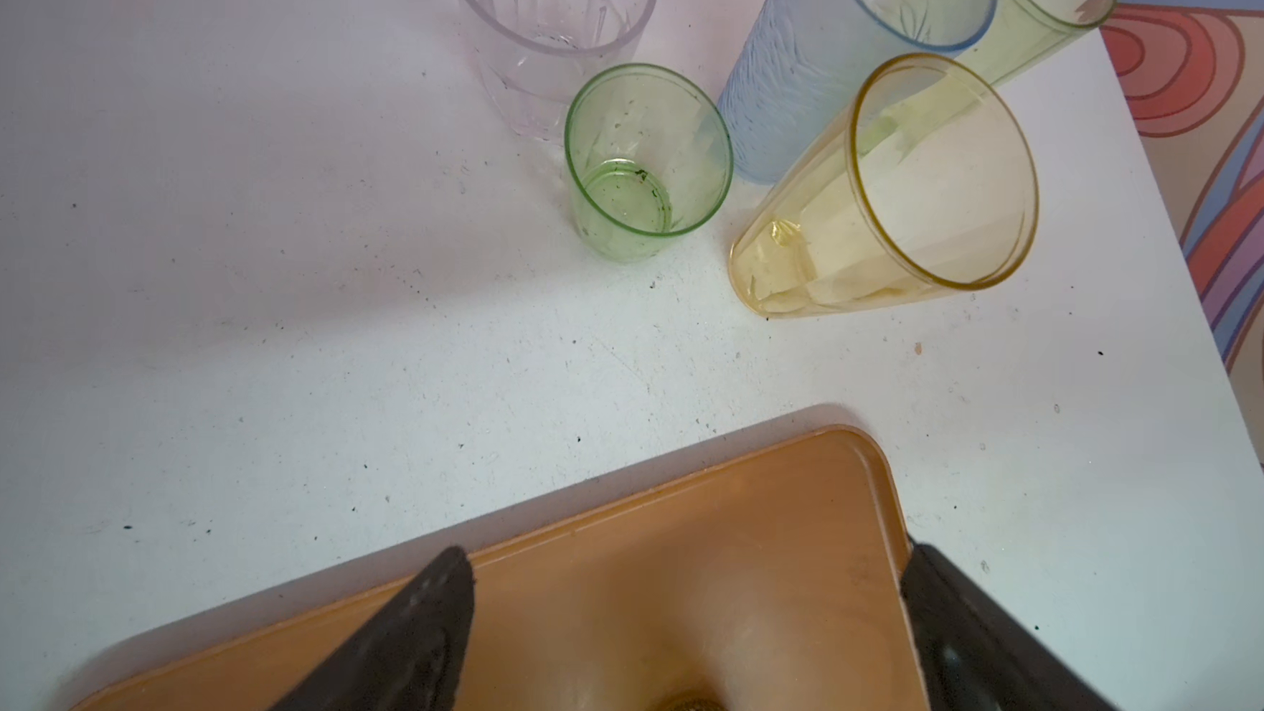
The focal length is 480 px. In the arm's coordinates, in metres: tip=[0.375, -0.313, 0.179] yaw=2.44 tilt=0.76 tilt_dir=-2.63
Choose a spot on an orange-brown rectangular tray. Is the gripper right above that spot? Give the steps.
Orange-brown rectangular tray: at (719, 587)
Spot straight below the gripper: (581, 485)
Gap right in the image ≈ 0.074 m
Gap up in the image ≈ -0.050 m
Image right, in the arm's axes = (cos(yaw), sin(yaw)) = (cos(2.44), sin(2.44)) = (-0.764, 0.645)
Image up, in the arm's axes = (-sin(yaw), cos(yaw)) = (-0.645, -0.764)
Move = gap right × image right + gap up × image up = 0.074 × (-0.764, 0.645) + (-0.050) × (-0.645, -0.764) = (-0.024, 0.086) m
New position = tip + move = (0.375, -0.313) + (-0.024, 0.086) = (0.351, -0.227) m
Length of the move = √((-0.024)² + 0.086²) = 0.089 m
Lined up (within 0.02 m)? 0.089 ≥ 0.02, so no
